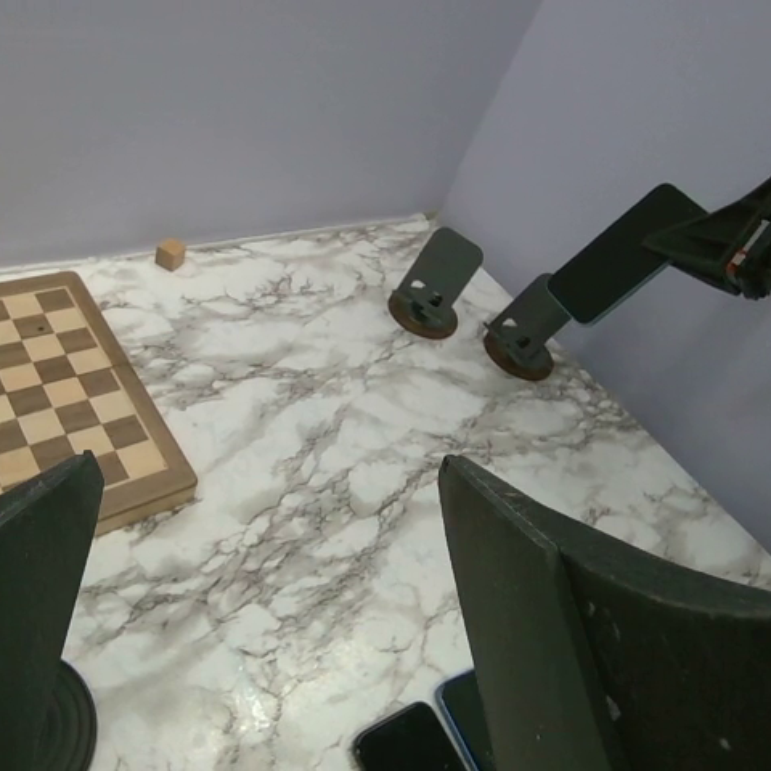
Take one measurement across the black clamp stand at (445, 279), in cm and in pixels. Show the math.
Actual size ≈ 12.7 cm
Endpoints: (410, 332), (470, 242)
Size in the image = √((470 − 410)² + (332 − 242)²) = 108 px
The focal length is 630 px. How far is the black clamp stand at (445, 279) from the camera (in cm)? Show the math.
Depth = focal length × actual size / size in the image = 630 × 12.7 / 108 = 74.1 cm
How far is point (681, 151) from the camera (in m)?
0.705
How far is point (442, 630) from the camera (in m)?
0.524
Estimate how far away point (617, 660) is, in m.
0.068
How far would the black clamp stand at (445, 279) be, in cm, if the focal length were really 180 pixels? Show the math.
Depth = focal length × actual size / size in the image = 180 × 12.7 / 108 = 21.2 cm
